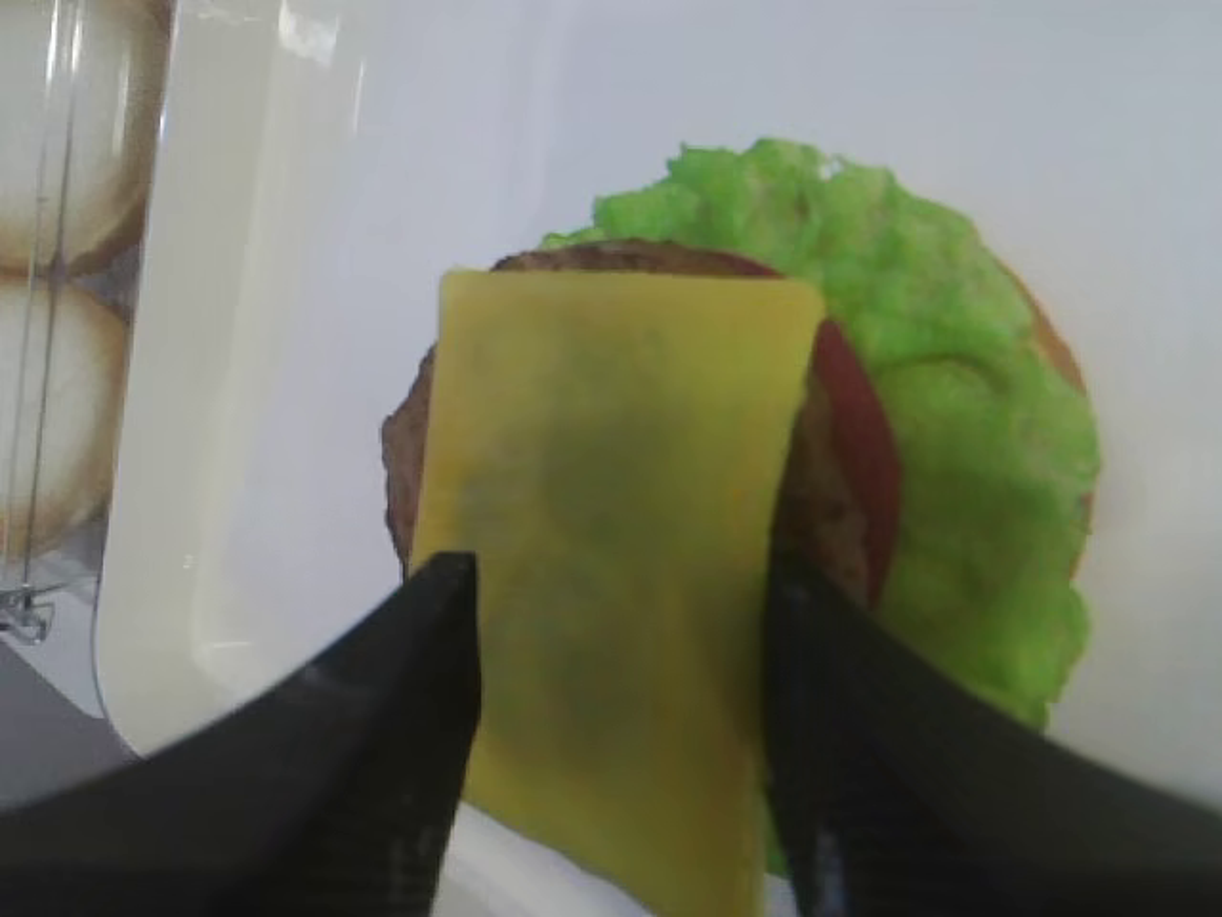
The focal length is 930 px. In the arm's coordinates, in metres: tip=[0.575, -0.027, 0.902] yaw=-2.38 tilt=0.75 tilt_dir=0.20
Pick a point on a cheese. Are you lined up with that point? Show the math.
Cheese: pixel (600, 574)
Going straight down, the gripper lands at: (634, 615)
Error right in the picture ≈ -0.005 m
Error up in the picture ≈ 0.005 m
Picture right, in the arm's axes = (cos(yaw), sin(yaw)) = (cos(-2.38), sin(-2.38)) = (-0.724, -0.690)
Picture up, in the arm's axes = (-sin(yaw), cos(yaw)) = (0.690, -0.724)
Move = error right × picture right + error up × picture up = -0.005 × (-0.724, -0.690) + 0.005 × (0.690, -0.724) = (0.007, 0.000) m
Goal = tip + move = (0.575, -0.027) + (0.007, 0.000) = (0.582, -0.027) m
Distance to move = √(0.007² + 0.000²) = 0.007 m
Lined up (within 0.02 m)? 0.007 < 0.02, so yes
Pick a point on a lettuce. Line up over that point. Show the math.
Lettuce: pixel (938, 459)
Going straight down, the gripper lands at: (634, 615)
Error right in the picture ≈ 0.028 m
Error up in the picture ≈ 0.021 m
Picture right, in the arm's axes = (cos(yaw), sin(yaw)) = (cos(-2.38), sin(-2.38)) = (-0.724, -0.690)
Picture up, in the arm's axes = (-sin(yaw), cos(yaw)) = (0.690, -0.724)
Move = error right × picture right + error up × picture up = 0.028 × (-0.724, -0.690) + 0.021 × (0.690, -0.724) = (-0.006, -0.035) m
Goal = tip + move = (0.575, -0.027) + (-0.006, -0.035) = (0.569, -0.062) m
Distance to move = √((-0.006)² + (-0.035)²) = 0.036 m
Lined up before moving (within 0.02 m)? 0.036 ≥ 0.02, so no
